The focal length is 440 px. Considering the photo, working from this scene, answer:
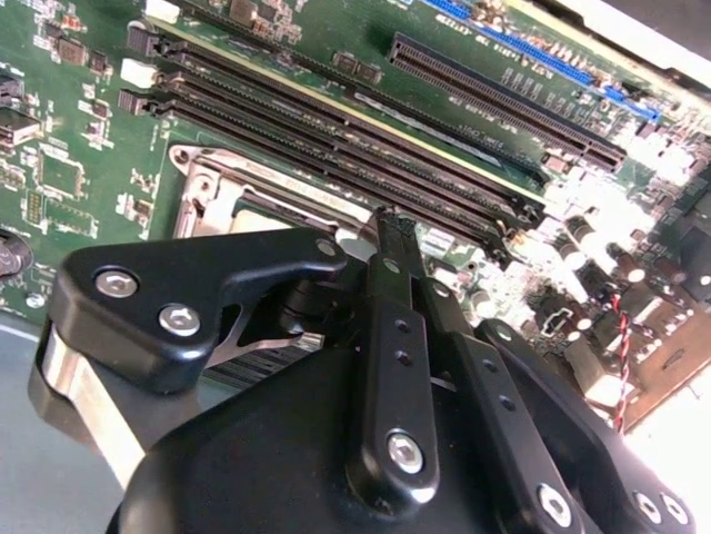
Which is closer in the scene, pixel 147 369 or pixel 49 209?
pixel 147 369

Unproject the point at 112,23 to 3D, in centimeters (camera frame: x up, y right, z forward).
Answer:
(8.2, -8.2, 14.8)

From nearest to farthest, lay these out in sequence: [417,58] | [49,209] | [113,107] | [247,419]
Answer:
[247,419] → [417,58] → [113,107] → [49,209]

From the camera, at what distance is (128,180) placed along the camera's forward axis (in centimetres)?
17.7

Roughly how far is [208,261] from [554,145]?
0.409ft

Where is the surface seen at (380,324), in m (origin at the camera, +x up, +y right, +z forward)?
(-0.012, 0.005, 0.090)

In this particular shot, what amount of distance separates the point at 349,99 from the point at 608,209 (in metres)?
0.113

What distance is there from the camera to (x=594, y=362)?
0.187 metres

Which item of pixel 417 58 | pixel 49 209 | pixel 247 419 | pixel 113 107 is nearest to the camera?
pixel 247 419

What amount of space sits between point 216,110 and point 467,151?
0.091m

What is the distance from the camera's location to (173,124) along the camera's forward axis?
0.164m

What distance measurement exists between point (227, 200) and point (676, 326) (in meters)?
0.188

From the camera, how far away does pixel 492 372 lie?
0.302 feet

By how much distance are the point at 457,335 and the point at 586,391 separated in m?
0.120

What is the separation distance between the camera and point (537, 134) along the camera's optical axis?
15.0 cm

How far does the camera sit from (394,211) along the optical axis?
173mm

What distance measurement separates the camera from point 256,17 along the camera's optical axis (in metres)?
0.144

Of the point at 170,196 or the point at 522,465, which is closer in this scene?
the point at 522,465

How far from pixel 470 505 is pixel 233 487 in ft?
0.121

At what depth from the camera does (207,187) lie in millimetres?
171

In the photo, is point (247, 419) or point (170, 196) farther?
point (170, 196)

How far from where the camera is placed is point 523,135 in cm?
15.9

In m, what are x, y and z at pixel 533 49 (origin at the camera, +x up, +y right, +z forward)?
(0.067, 0.056, 0.135)
